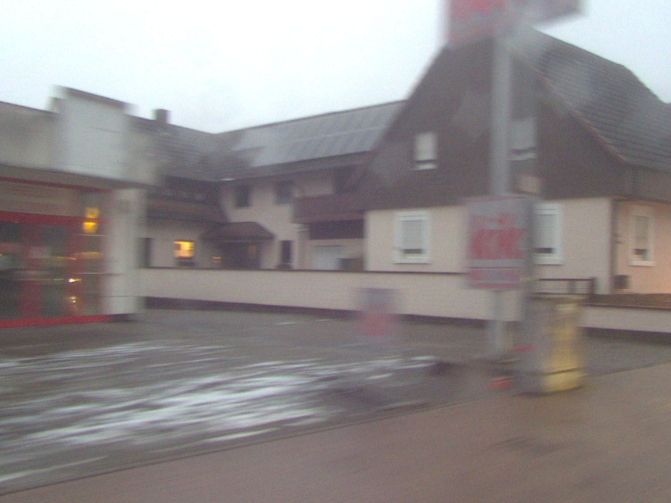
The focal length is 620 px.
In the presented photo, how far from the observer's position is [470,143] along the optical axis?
1923cm

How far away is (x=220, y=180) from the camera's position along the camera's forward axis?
30.4 metres

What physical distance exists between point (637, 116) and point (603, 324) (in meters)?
8.58

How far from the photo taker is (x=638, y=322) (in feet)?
43.3

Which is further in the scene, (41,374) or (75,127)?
(75,127)

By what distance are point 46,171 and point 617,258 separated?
14185 millimetres

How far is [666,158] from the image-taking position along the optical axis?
17.8 m

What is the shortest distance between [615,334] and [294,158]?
1737cm

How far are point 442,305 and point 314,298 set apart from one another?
421 cm

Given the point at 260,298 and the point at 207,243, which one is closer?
the point at 260,298

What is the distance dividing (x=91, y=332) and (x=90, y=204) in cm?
462

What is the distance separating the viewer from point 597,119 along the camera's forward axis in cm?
1716

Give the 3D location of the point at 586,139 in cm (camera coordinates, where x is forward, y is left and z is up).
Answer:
(1792, -695, 300)

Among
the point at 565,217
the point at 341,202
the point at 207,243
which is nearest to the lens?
the point at 565,217

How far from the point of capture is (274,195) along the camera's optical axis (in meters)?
29.6

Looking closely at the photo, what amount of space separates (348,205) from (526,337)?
18.7 m

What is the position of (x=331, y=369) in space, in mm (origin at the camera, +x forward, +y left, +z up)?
(8325, 59, -1522)

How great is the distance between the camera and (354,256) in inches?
874

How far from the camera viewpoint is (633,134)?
17.9m

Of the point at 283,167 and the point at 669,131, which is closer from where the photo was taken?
the point at 669,131

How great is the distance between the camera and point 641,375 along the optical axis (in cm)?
864

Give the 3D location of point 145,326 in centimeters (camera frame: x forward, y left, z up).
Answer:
(1372, 427, -163)

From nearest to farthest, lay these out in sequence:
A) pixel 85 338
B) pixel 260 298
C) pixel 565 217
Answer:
pixel 85 338, pixel 565 217, pixel 260 298
